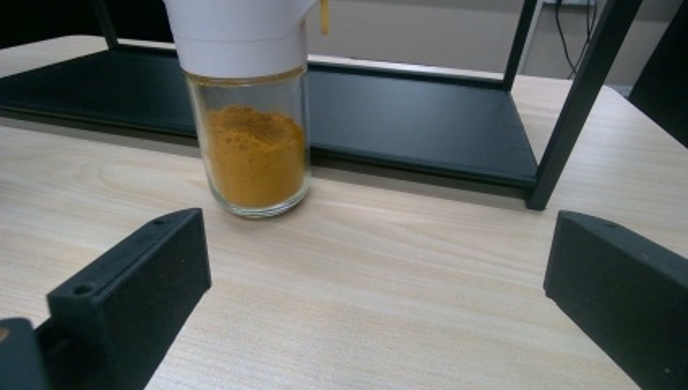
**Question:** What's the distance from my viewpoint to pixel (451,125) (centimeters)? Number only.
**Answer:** 28.0

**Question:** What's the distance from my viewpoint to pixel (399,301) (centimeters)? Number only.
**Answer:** 15.3

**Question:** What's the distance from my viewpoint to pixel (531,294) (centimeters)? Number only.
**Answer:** 15.8

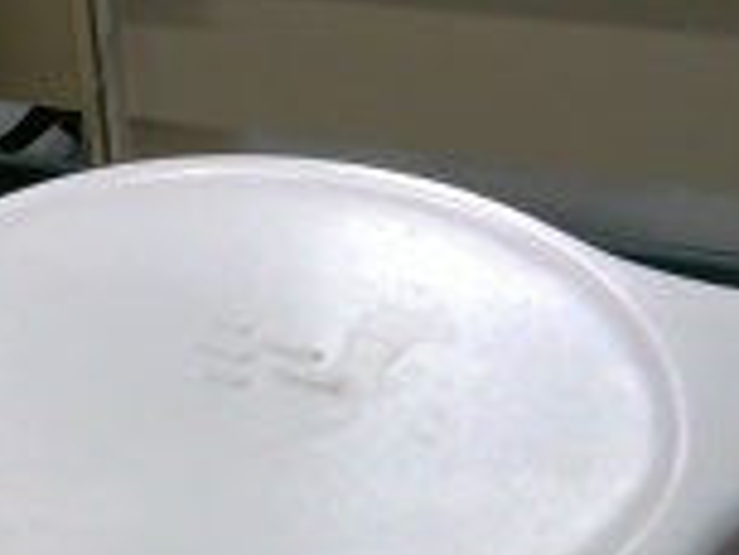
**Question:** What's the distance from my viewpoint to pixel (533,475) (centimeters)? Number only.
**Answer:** 6.9

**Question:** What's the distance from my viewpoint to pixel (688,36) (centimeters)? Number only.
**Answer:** 145.1

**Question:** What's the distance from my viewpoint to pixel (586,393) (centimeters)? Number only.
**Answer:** 7.6

